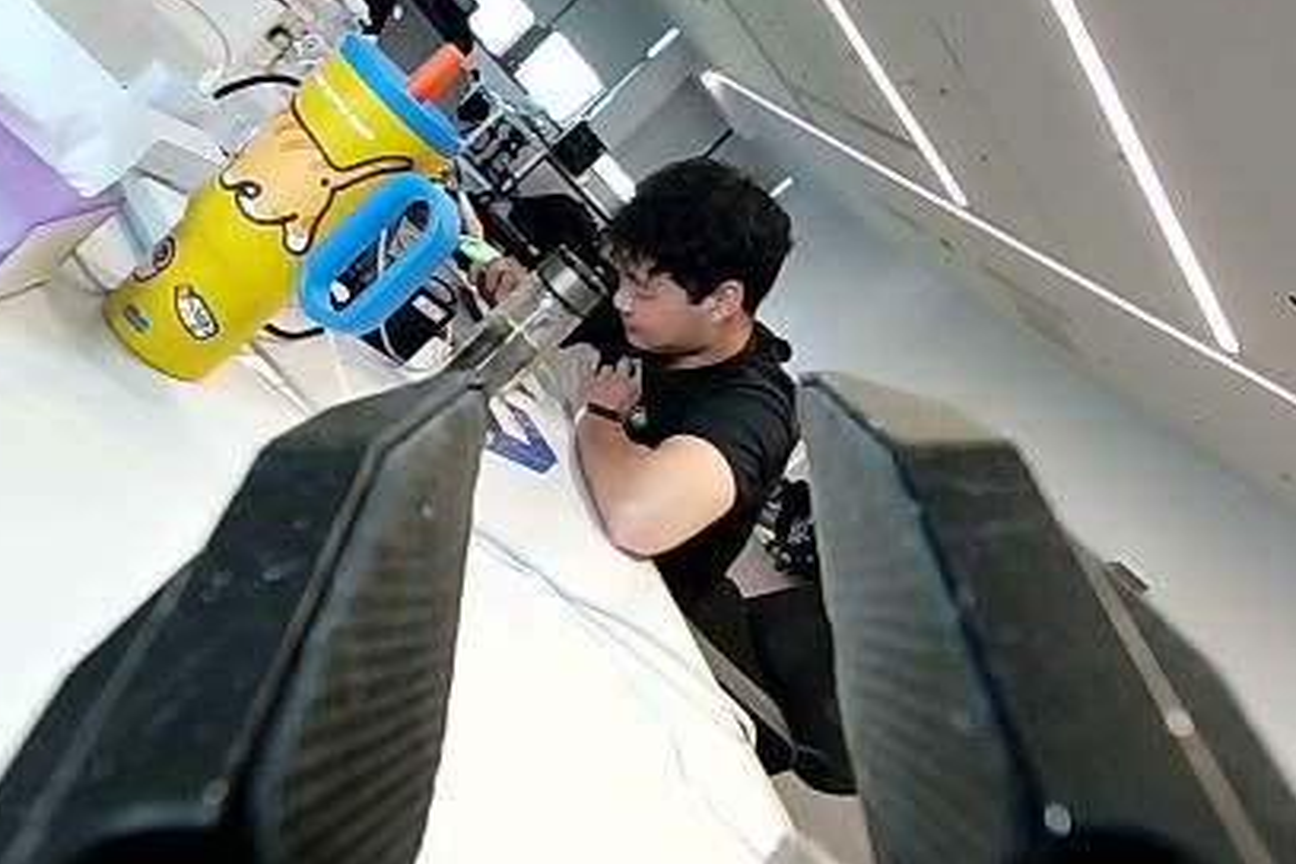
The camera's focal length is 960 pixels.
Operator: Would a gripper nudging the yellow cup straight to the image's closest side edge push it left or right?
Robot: left
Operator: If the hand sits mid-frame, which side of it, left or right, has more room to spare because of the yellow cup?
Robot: right
